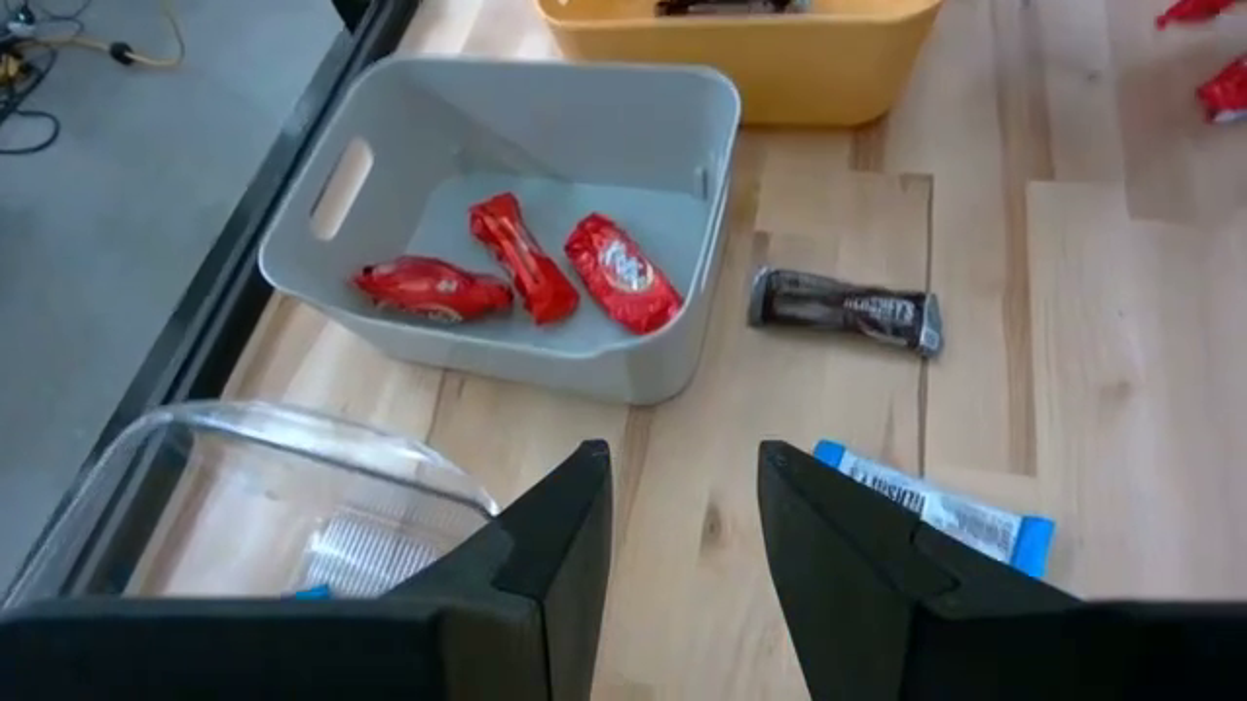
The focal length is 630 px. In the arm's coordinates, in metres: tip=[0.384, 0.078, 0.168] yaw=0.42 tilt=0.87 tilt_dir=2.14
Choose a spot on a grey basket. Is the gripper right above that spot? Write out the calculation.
Grey basket: at (511, 119)
Spot straight below the gripper: (728, 603)
Error right in the image ≈ -0.094 m
Error up in the image ≈ 0.233 m
Image right, in the arm's axes = (cos(yaw), sin(yaw)) = (cos(0.42), sin(0.42)) = (0.913, 0.408)
Image up, in the arm's axes = (-sin(yaw), cos(yaw)) = (-0.408, 0.913)
Move = error right * image right + error up * image up = -0.094 * (0.913, 0.408) + 0.233 * (-0.408, 0.913) = (-0.181, 0.174) m
Goal = tip + move = (0.384, 0.078) + (-0.181, 0.174) = (0.203, 0.252) m
Length of the move = sqrt((-0.181)^2 + 0.174^2) = 0.251 m
Lined up (within 0.02 m)? 0.251 >= 0.02, so no
